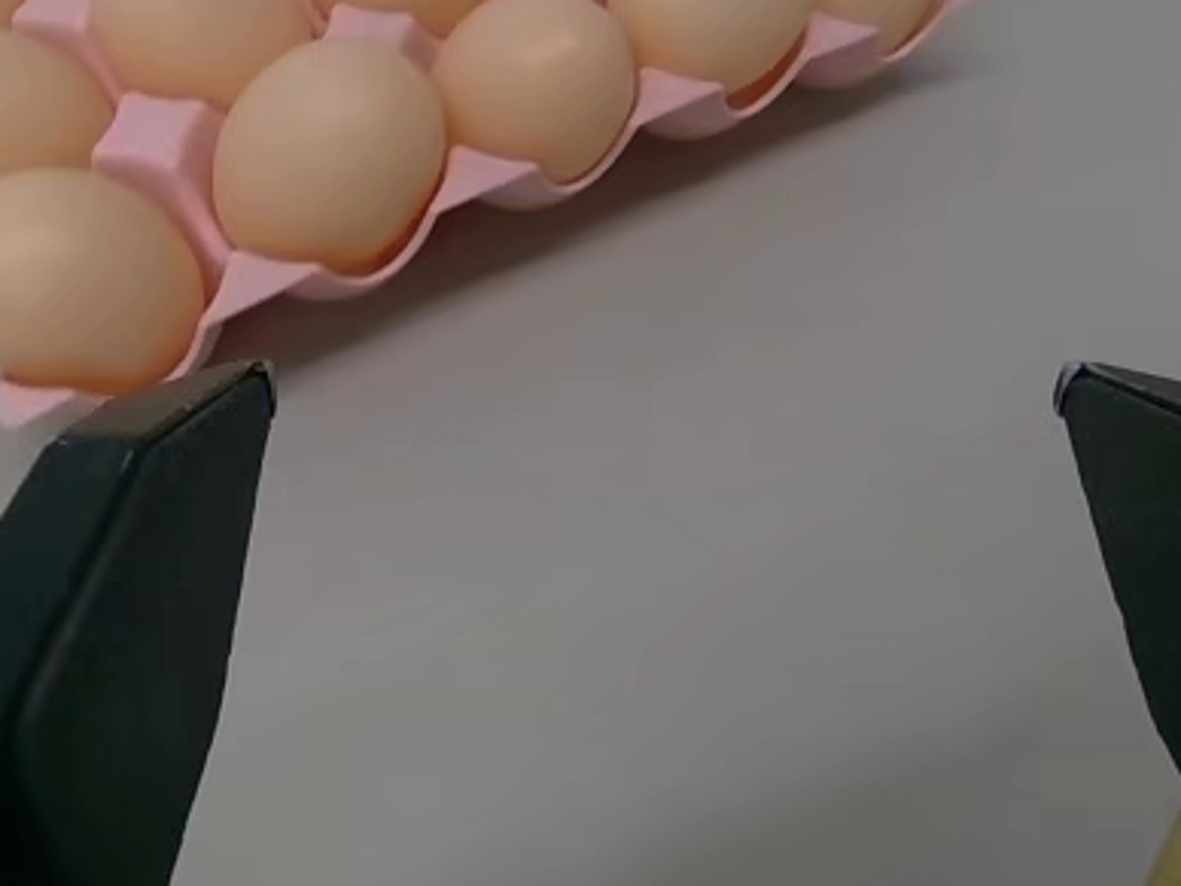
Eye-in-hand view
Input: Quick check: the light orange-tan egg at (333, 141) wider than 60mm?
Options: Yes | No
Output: No
